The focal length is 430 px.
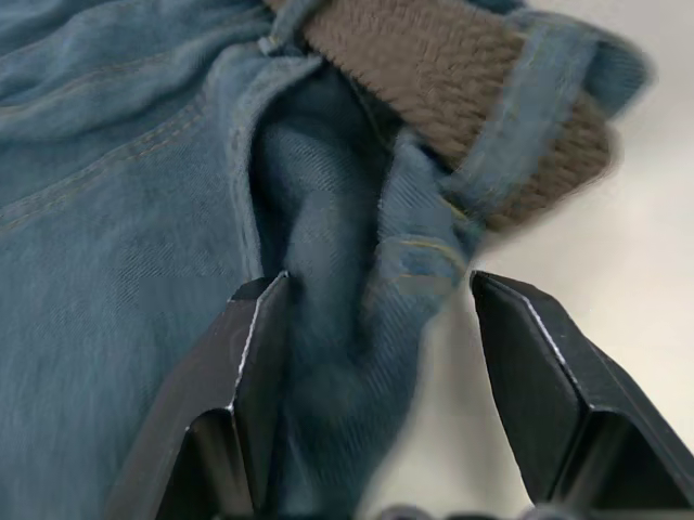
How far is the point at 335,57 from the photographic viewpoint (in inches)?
4.16

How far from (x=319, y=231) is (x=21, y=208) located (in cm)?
9.1

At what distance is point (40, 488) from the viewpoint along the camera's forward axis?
0.09 meters

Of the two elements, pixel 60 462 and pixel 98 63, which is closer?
pixel 60 462

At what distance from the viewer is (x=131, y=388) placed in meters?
0.09

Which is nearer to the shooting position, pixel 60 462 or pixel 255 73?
pixel 60 462

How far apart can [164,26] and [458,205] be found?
0.12 meters

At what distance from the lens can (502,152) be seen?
0.09 meters

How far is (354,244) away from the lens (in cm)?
9.6

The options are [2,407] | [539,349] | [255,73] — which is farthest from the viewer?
[255,73]

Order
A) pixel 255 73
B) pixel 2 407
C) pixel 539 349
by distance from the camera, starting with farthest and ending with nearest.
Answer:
1. pixel 255 73
2. pixel 2 407
3. pixel 539 349

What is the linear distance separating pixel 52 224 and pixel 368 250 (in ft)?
0.29

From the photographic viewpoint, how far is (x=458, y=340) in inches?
4.06

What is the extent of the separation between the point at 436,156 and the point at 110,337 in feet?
0.28

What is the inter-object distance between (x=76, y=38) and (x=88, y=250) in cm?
7.7

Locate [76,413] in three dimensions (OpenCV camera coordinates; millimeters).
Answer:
(-59, 34, 91)

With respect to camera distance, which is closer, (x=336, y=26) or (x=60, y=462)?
(x=60, y=462)

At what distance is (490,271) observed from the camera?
102 millimetres

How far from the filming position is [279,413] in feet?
0.26

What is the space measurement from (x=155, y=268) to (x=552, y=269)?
0.10m

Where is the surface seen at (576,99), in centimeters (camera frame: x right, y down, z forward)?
(4.7, -3.2, 8.7)

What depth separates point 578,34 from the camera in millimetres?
85

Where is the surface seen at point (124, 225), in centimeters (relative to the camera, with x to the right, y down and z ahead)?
(-6.0, -0.8, 11.3)
